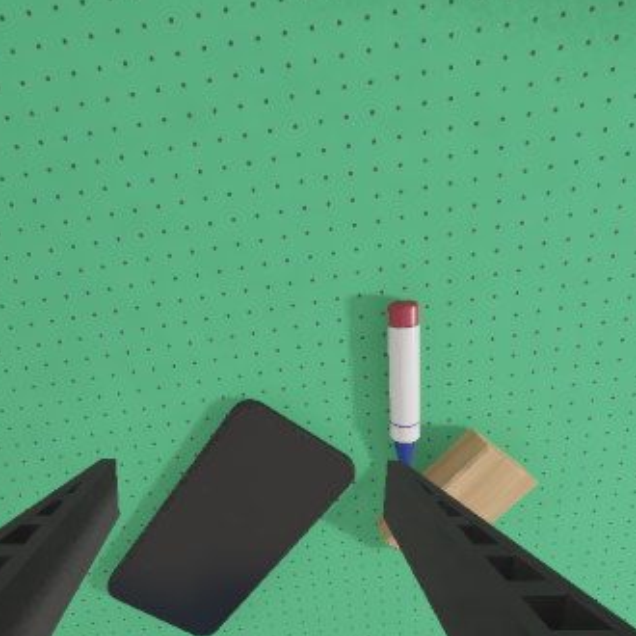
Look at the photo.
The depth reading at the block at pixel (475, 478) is 0.214 meters.
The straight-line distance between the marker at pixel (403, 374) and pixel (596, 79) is 0.139 meters.
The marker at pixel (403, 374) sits 0.203 meters from the camera.
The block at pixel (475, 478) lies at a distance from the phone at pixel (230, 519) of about 0.131 meters.
